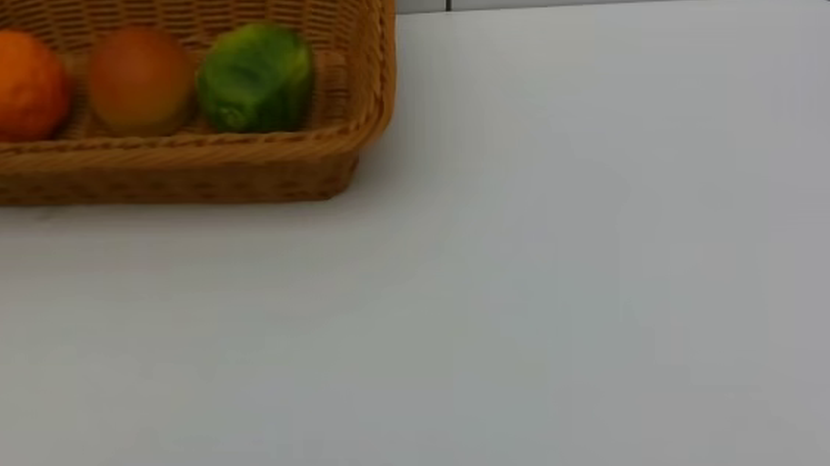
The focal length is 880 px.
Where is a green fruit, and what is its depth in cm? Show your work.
Position in the image: (256, 74)
Endpoints: (197, 77), (314, 77)
Apparent size = 314 - 197 = 117 px
True size ~ 6.6 cm
Distance from the camera = focal length * true size / apparent size = 880 * 6.6 / 117 = 49.6 cm
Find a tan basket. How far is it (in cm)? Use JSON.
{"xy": [69, 3], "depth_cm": 58.2}
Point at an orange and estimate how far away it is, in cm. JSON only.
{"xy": [3, 84], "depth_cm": 51.0}
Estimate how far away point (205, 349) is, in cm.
45.8
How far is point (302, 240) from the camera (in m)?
0.501
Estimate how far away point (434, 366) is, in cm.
43.9
